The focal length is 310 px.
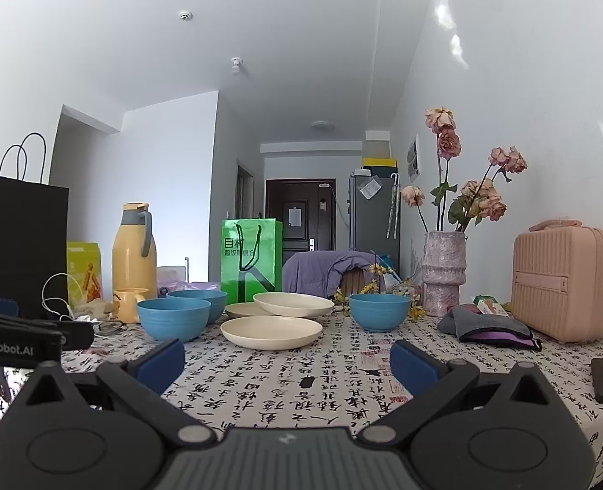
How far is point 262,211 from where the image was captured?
5186mm

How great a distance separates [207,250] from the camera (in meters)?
3.13

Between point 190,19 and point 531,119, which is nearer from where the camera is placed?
point 531,119

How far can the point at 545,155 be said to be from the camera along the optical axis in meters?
0.72

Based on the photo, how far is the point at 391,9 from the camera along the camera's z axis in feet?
5.50

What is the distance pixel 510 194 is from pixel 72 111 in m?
3.78

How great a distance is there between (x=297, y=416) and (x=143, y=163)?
3647mm

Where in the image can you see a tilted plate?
[293, 304]

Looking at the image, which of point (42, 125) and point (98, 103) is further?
point (98, 103)

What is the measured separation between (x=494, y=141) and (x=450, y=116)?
0.60 metres

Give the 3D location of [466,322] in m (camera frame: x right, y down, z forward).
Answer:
(0.333, 0.149, 0.555)

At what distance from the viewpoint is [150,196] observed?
3.21 metres

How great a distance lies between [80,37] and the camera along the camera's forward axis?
1757 millimetres

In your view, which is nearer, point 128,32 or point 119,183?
point 128,32

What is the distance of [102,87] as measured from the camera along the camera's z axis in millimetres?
2680

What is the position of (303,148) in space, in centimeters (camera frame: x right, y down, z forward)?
(4.2, -156.5, 496.3)

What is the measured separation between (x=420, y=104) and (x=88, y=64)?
3.08m

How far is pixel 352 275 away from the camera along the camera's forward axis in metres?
1.51
